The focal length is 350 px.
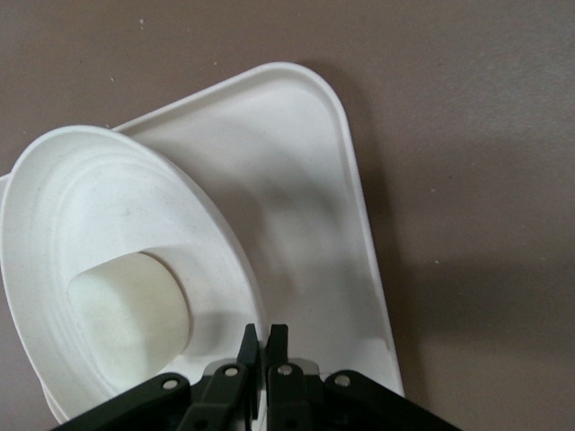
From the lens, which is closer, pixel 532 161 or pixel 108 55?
pixel 532 161

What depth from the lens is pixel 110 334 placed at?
155mm

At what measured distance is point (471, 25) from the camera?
0.13 meters

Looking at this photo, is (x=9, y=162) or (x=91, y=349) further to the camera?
(x=9, y=162)

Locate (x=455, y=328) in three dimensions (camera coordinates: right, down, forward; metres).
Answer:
(0.076, 0.051, 0.157)

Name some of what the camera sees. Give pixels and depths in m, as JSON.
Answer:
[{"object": "bun", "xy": [130, 310], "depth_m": 0.156}, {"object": "tray", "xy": [305, 180], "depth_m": 0.170}]

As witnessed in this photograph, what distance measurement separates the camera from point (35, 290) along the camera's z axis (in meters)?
0.20

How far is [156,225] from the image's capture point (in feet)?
0.56

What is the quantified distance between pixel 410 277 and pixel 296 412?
0.09 m

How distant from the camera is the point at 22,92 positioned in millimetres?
255

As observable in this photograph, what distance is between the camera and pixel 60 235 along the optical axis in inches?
7.78

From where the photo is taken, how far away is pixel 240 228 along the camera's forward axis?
192mm

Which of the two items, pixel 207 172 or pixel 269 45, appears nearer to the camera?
pixel 269 45

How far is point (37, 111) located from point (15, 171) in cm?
11.2

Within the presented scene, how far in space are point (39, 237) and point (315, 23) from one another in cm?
18.8

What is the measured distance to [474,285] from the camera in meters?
0.15

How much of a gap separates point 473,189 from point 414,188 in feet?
0.08

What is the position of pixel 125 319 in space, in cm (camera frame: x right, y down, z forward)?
(-7.3, 4.6, 15.4)
